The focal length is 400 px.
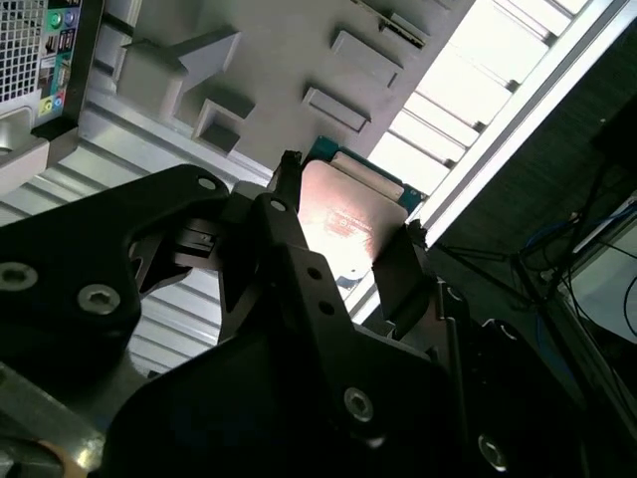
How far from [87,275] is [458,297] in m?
0.096

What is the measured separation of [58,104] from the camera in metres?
0.329

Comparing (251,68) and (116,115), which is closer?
(251,68)

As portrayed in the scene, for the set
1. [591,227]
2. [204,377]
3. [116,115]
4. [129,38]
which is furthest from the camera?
[591,227]

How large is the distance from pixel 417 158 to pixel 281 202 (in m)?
0.275

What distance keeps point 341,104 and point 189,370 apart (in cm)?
29.4

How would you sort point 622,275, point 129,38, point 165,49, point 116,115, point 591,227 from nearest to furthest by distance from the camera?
point 165,49 → point 129,38 → point 116,115 → point 591,227 → point 622,275

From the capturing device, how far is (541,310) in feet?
3.460

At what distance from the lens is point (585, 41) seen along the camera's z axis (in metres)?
0.297

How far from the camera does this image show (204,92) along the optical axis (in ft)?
1.102

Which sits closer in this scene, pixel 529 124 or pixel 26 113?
pixel 26 113

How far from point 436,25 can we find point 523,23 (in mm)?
66

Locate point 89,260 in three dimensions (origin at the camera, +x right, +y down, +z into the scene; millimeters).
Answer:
(-40, 4, 69)

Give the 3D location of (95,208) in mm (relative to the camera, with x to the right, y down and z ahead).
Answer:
(-45, -6, 80)

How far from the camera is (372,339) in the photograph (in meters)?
0.085

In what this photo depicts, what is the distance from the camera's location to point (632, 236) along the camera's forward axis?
3.779ft

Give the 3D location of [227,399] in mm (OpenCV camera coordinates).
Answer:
(-14, 25, 62)

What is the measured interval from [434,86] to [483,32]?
2.00 inches

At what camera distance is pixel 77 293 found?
2.48 inches

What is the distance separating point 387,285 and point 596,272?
4.580 feet

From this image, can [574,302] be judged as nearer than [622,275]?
Yes

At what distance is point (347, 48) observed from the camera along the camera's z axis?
298 millimetres

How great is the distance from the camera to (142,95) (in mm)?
200
